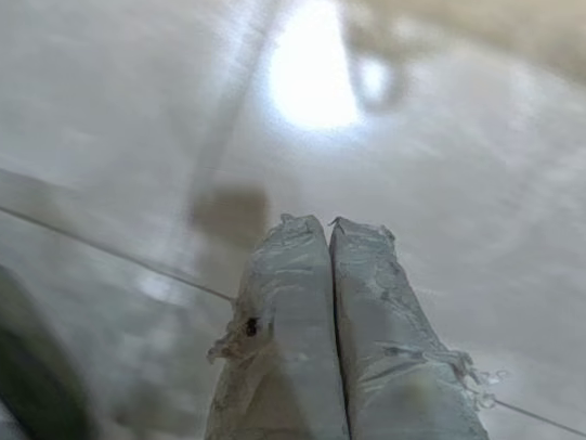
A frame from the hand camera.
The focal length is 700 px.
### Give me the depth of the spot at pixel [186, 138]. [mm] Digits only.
692

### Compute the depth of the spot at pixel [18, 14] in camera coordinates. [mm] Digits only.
678

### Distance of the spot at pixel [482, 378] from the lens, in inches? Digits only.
29.0

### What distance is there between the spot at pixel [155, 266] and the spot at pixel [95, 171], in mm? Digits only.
111

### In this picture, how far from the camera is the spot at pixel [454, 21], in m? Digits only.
0.689

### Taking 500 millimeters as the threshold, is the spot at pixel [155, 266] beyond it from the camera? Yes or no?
yes

